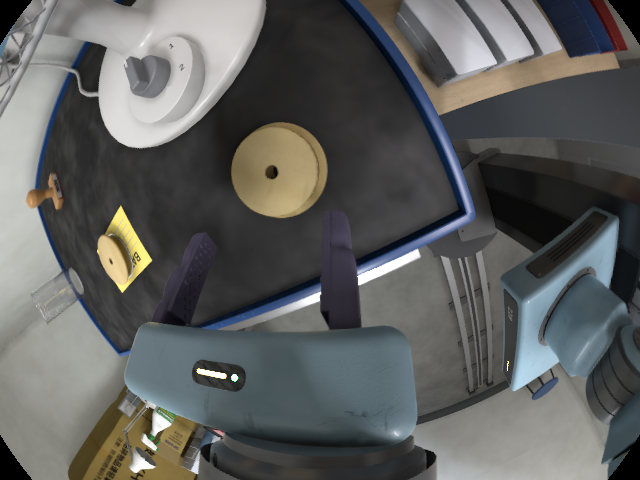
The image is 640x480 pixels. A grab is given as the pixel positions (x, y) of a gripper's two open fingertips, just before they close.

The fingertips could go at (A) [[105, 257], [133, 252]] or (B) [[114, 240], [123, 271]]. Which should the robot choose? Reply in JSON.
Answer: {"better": "A", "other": "too_narrow"}

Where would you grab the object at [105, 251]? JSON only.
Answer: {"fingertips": [[105, 225], [134, 286]]}

